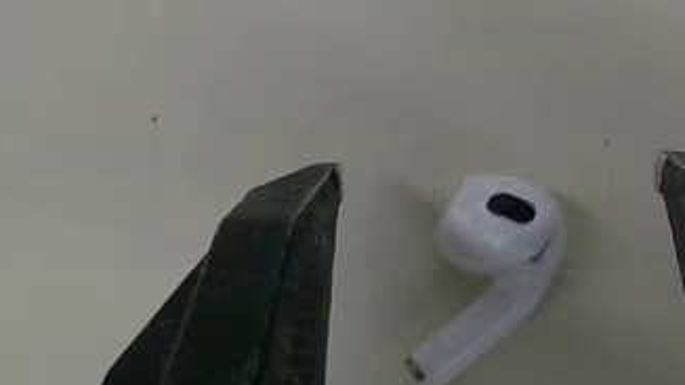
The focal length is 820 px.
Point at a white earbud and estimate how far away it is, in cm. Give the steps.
Location: (501, 228)
Opposite edges: (471, 363), (513, 176)
Size in the image = sqrt((513 - 471)^2 + (363 - 176)^2) = 192 px
True size: about 2.6 cm
Depth = focal length * true size / size in the image = 820 * 2.6 / 192 = 11.1 cm
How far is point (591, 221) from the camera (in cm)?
11.6
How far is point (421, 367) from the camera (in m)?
0.107
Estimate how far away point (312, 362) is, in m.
0.078
